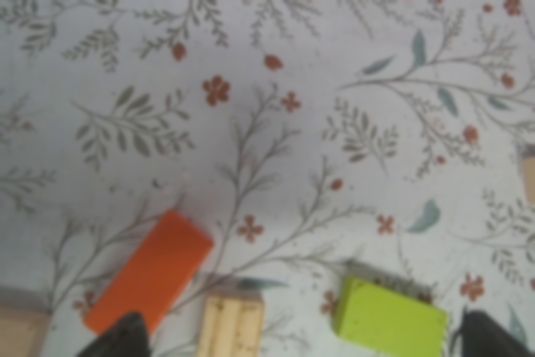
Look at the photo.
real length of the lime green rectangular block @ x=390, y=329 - 2.5 inches.
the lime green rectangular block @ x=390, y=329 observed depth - 7.2 inches.
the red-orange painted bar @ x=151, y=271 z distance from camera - 6.5 inches.
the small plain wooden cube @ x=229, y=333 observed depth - 6.6 inches.
